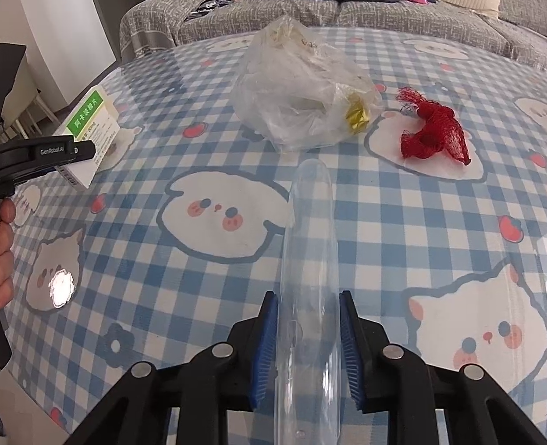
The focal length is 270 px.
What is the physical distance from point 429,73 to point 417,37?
0.544 ft

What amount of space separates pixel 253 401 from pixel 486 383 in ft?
0.207

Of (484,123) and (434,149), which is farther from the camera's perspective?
(484,123)

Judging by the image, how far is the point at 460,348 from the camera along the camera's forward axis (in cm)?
10.7

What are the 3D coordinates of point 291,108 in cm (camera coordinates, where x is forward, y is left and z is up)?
(16.8, -1.0, 7.6)

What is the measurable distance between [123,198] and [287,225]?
153 millimetres

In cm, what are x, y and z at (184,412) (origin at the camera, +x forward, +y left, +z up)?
(4.9, 2.2, -4.3)

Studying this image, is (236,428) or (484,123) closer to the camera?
(236,428)

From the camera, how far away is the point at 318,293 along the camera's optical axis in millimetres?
136

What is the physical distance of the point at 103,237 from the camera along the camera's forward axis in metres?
0.195

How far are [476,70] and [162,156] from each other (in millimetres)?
423

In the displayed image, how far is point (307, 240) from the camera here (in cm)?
15.6

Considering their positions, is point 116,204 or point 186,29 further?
point 186,29

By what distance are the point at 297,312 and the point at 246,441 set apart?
0.250ft

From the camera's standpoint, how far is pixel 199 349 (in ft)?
0.443

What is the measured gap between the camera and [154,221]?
0.192 m

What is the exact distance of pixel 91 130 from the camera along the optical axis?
0.732ft

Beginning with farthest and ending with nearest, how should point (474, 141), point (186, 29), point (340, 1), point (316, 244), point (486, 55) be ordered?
1. point (186, 29)
2. point (340, 1)
3. point (486, 55)
4. point (474, 141)
5. point (316, 244)

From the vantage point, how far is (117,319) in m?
0.153

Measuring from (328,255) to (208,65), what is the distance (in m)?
0.346

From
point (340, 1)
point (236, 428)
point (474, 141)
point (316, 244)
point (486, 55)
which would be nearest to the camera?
point (236, 428)

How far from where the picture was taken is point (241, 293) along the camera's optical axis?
0.490 feet

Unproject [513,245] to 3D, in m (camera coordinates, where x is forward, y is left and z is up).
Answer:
(0.128, -0.160, -0.014)
